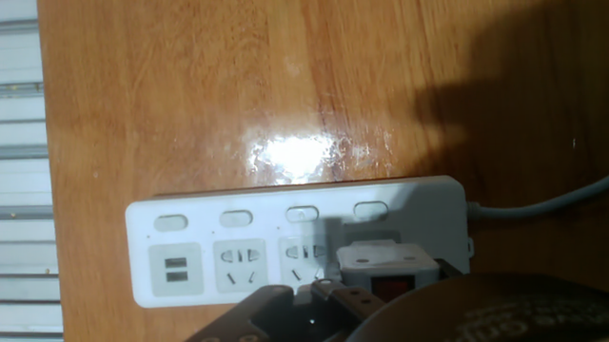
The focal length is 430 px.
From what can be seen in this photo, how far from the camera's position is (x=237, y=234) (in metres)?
0.270

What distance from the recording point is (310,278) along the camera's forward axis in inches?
10.57

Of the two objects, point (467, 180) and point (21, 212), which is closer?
point (467, 180)

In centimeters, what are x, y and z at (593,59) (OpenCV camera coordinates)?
(18.1, -7.3, 27.6)

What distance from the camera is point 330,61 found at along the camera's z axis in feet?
0.959

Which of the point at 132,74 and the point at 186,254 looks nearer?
the point at 186,254

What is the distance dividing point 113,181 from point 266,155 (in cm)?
11.3

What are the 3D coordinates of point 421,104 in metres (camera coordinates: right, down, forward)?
(0.074, -0.046, 0.288)

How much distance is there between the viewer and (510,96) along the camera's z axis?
0.283 m

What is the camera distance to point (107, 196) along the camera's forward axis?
1.023 ft

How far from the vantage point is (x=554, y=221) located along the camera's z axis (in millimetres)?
284

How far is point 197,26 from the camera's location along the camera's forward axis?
0.982 feet

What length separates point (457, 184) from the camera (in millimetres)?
260

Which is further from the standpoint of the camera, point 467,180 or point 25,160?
point 25,160

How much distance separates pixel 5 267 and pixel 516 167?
0.376m

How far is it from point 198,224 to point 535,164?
0.222 metres

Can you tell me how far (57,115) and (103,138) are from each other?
38 mm

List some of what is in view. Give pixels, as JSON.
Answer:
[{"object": "small boxy bulb holder", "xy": [390, 269]}]
